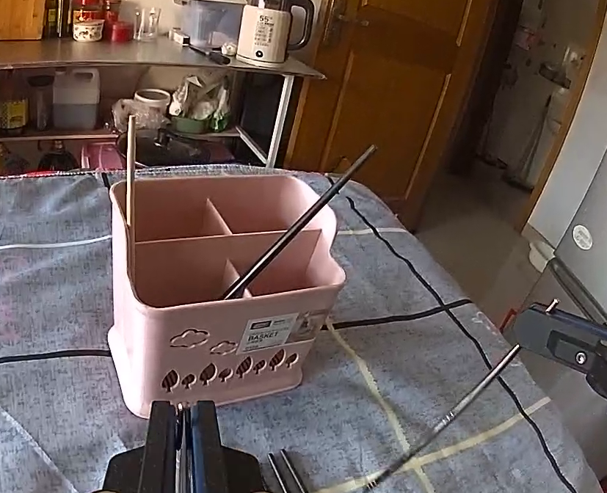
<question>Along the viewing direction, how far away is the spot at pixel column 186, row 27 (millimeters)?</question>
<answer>1360</answer>
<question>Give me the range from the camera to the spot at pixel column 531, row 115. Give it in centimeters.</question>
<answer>350.1</answer>
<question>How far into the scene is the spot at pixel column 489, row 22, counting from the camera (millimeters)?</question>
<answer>1664</answer>
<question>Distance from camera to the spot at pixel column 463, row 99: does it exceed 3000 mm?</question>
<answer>no</answer>
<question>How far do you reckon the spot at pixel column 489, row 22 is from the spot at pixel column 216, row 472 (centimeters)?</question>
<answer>206.5</answer>
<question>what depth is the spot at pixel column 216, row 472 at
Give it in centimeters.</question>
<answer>8.4</answer>
